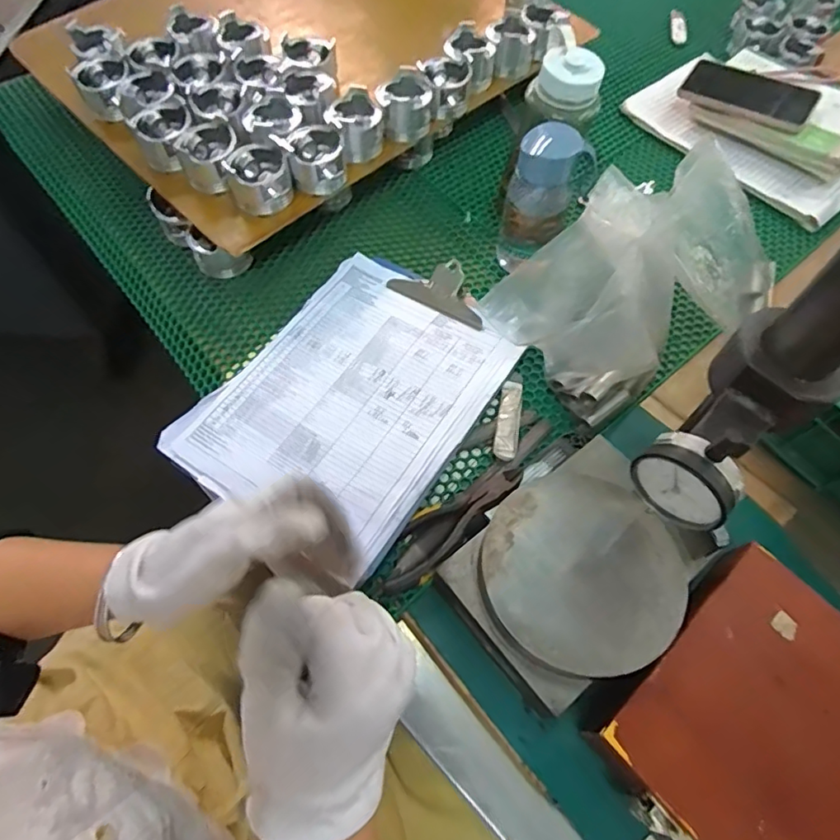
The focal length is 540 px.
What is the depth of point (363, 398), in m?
0.517
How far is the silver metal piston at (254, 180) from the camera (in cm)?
57.6
